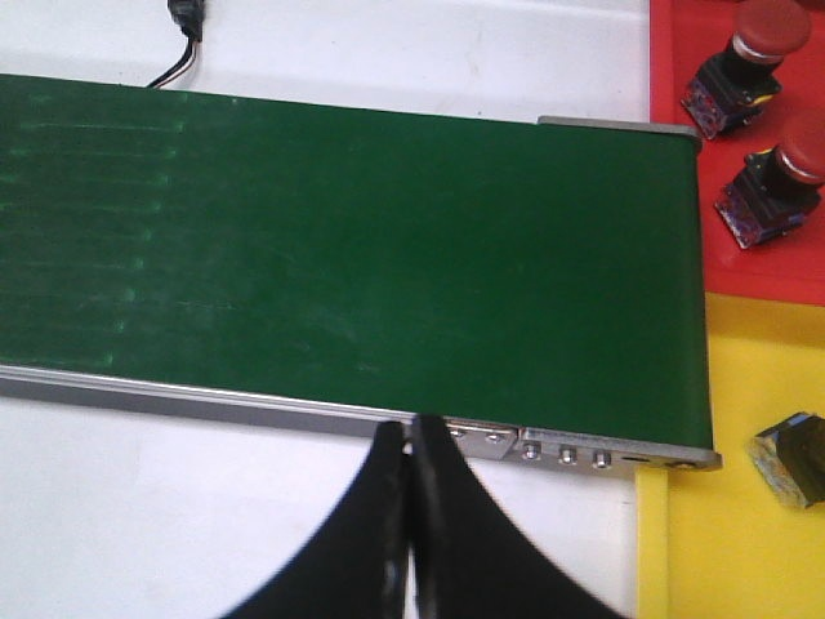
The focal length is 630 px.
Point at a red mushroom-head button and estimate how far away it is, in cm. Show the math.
Location: (775, 26)
Endpoints: (736, 27), (811, 27)
Size in the image = 811 - 736 = 75 px
Actual size ~ 3.6 cm
Depth = focal length * actual size / size in the image = 630 * 3.6 / 75 = 30.2 cm
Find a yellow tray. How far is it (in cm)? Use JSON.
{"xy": [726, 553], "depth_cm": 29.6}
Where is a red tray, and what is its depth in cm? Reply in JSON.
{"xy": [783, 270], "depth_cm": 34.9}
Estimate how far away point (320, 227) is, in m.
0.29
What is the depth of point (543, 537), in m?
0.30
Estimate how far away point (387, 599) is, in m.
0.06
